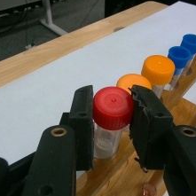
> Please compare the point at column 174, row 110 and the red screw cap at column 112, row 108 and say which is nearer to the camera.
the red screw cap at column 112, row 108
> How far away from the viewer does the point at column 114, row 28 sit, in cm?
roughly 48.7 cm
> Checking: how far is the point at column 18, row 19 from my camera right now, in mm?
roughly 1868 mm
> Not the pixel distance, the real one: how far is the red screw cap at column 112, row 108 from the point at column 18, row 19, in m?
roughly 2.094 m
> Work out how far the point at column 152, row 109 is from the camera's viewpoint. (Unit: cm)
roughly 7.8 cm
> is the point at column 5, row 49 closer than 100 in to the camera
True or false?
true
